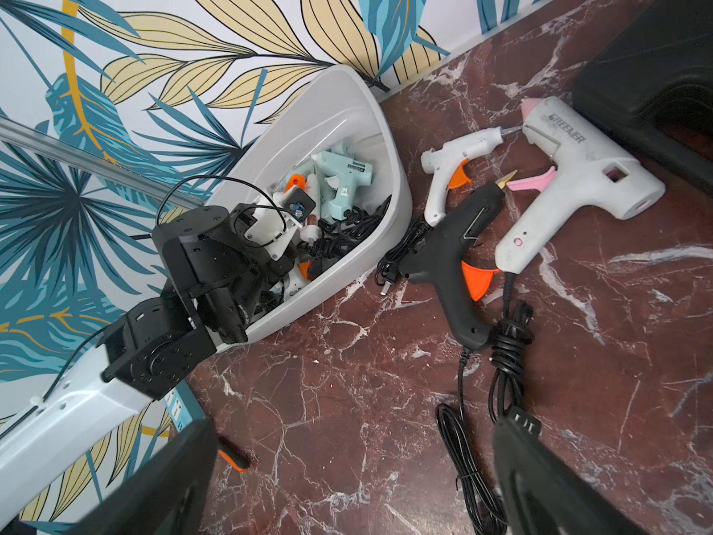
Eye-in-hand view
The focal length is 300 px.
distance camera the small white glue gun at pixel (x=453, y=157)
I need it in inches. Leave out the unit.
15.5
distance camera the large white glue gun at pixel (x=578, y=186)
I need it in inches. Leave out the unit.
11.6
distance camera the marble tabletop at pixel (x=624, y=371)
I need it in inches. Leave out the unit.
10.8
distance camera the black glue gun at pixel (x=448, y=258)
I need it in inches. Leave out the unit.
14.1
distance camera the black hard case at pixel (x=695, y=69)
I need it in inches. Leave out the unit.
9.3
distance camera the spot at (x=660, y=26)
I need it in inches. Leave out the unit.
10.1
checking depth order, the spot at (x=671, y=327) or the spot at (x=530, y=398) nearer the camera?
spot at (x=671, y=327)
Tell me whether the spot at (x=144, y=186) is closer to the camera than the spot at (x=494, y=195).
Nope
